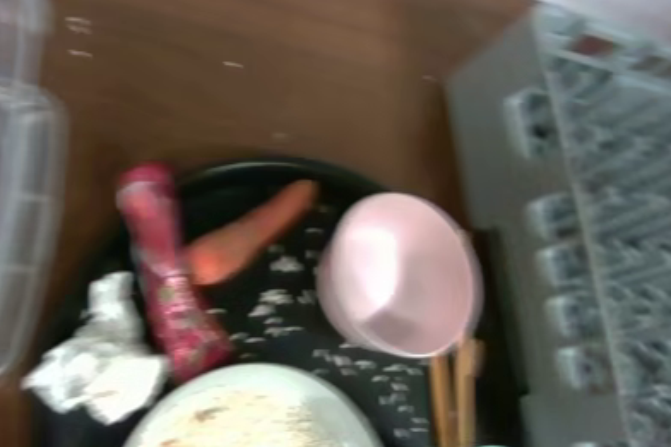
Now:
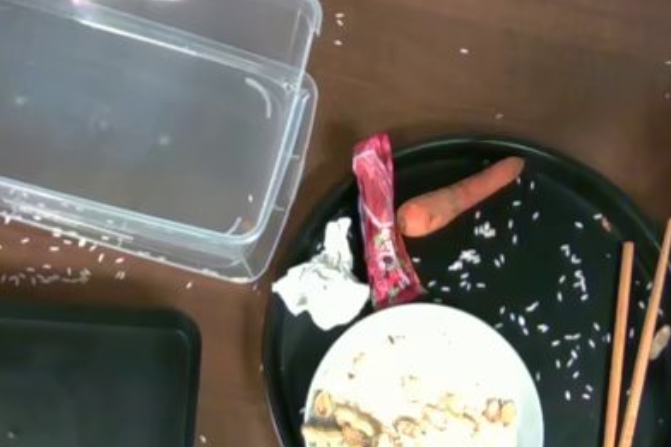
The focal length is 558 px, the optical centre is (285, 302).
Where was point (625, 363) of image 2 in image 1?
[446, 386]
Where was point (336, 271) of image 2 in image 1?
[112, 344]
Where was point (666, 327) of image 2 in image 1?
[477, 340]
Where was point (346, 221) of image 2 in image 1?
[117, 277]
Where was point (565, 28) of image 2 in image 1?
[329, 41]
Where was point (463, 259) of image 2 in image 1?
[264, 302]
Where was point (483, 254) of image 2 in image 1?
[285, 293]
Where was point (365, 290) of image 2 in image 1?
[156, 360]
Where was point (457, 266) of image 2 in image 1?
[259, 311]
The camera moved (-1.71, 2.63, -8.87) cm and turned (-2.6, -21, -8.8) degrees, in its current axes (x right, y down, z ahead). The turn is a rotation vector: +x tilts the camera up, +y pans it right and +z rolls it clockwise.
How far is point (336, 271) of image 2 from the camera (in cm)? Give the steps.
Match in image 1: (112, 344)
Lens distortion: small
Without the rotation = (112, 344) rotated by (2.6, 21, 8.8) degrees = (319, 307)
Shift in y = 307 - 271 = 36 px
Pixels from centre = 307 - 302 = 5 px
Depth = (focal length * move down - pixels from centre * move ahead) / shift = (558 * 2.63 - 5 * (-8.87)) / 36 = (1467.54 - (-44.35)) / 36 = 1511.89 / 36 = 42.0 cm
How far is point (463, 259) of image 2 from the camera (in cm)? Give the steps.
Match in image 1: (264, 302)
Lens distortion: small
Without the rotation = (264, 302) rotated by (2.6, 21, 8.8) degrees = (477, 289)
Shift in y = 289 - 259 = 30 px
Pixels from centre = 289 - 302 = -13 px
Depth = (focal length * move down - pixels from centre * move ahead) / shift = (558 * 2.63 - (-13) * (-8.87)) / 30 = (1467.54 - 115.31) / 30 = 1352.23 / 30 = 45.1 cm
